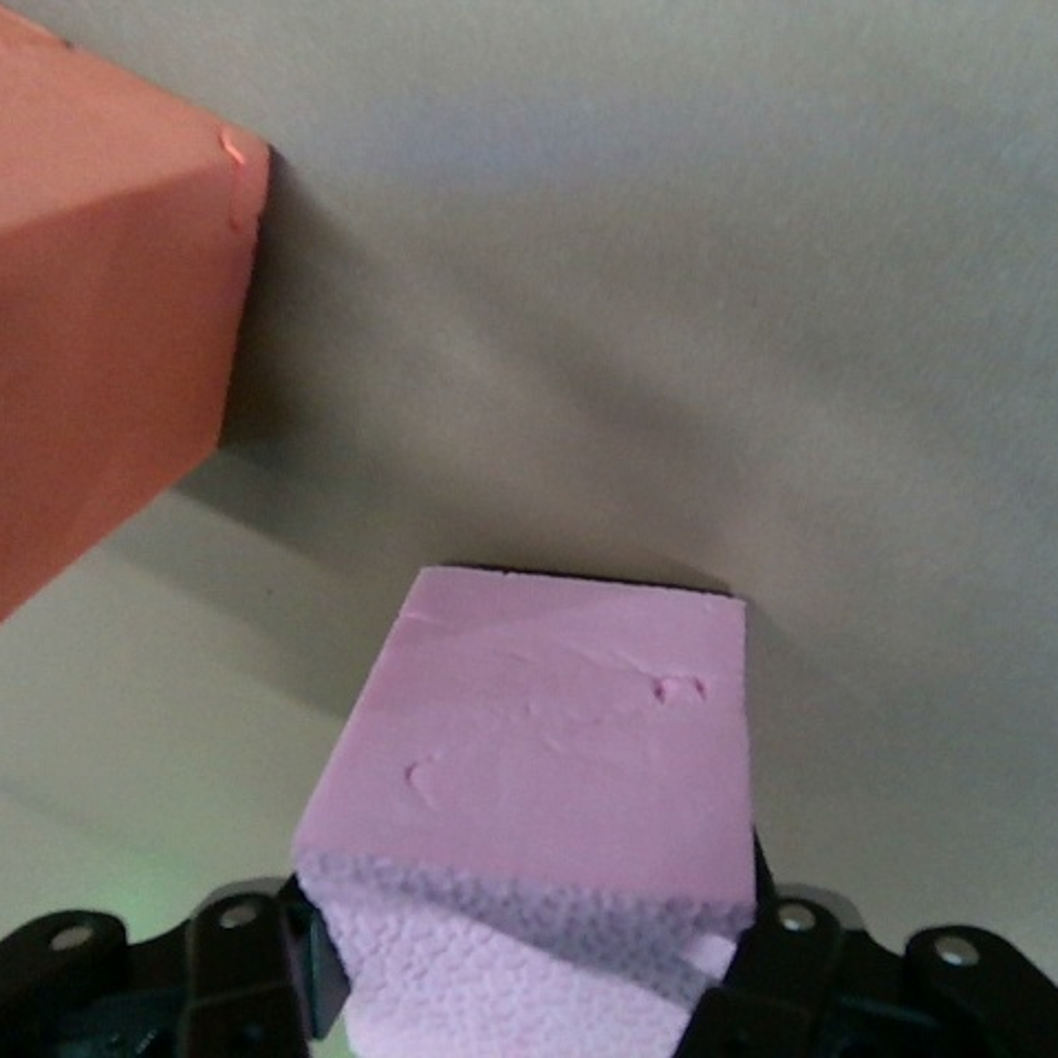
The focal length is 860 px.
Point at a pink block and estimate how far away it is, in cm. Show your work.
Pixel: (523, 836)
Edge pixels: (307, 813), (750, 813)
Span in pixels = 750 − 307 = 443 px
True span ≈ 6.1 cm
Depth = focal length × true span / span in pixels = 860 × 6.1 / 443 = 11.8 cm
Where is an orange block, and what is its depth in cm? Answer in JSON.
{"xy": [73, 208], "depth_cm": 9.2}
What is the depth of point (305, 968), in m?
0.094
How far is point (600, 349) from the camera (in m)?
0.136
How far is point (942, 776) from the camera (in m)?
0.174
